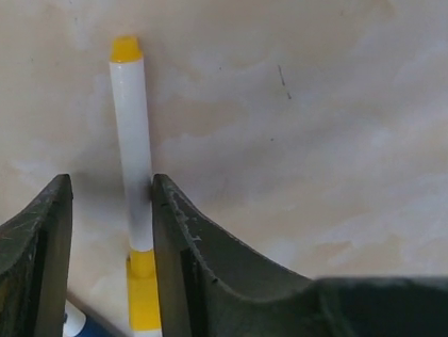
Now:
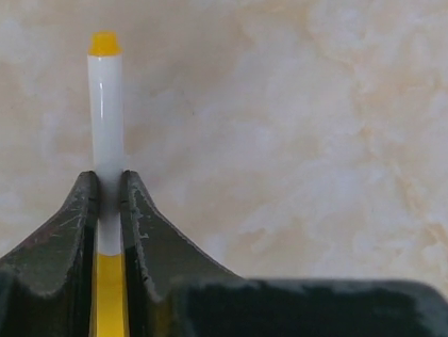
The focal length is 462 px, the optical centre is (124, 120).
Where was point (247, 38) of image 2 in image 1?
[386, 5]
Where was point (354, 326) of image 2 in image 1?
on the gripper
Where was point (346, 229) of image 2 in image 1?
out of view
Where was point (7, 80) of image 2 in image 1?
[54, 28]
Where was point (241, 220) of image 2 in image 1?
[322, 229]
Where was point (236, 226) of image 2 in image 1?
[315, 235]
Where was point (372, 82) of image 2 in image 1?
out of view
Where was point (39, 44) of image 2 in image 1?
out of view
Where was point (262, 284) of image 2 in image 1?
on the gripper
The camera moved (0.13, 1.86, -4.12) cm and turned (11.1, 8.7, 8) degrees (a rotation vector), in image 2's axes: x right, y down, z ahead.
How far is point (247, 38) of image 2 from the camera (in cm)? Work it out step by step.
Same point in image 1: (386, 5)
Lens distortion: small
Without the rotation = (386, 5) rotated by (-11.1, -8.7, -8) degrees = (283, 74)
Shift in x = 283 - 247 = 36 px
Pixels from centre = 283 - 124 = 159 px
Depth = (focal length * move right - pixels from centre * move ahead) / shift = (462 * 0.13 - 159 * (-4.12)) / 36 = (60.06 - (-655.08)) / 36 = 715.14 / 36 = 19.9 cm
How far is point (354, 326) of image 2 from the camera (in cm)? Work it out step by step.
Same point in image 1: it moves with the camera, so can't triangulate
Depth by eye ≈ 3.2 cm
